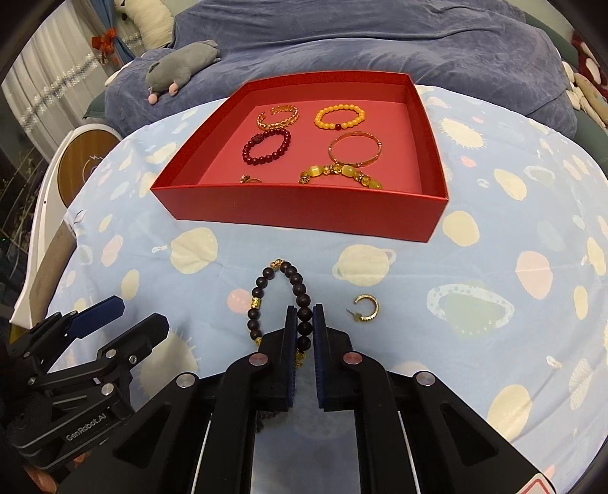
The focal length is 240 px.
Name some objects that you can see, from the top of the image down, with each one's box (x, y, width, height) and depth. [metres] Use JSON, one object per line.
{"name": "red box", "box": [151, 71, 297, 171], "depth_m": 0.240}
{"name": "yellow bead bracelet", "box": [314, 104, 51, 26], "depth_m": 0.241}
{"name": "gold ring", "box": [256, 105, 43, 26], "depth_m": 0.262}
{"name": "dark red bead bracelet", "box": [242, 128, 49, 37], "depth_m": 0.253}
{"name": "yellow bead bracelet", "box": [299, 163, 84, 26], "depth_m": 0.197}

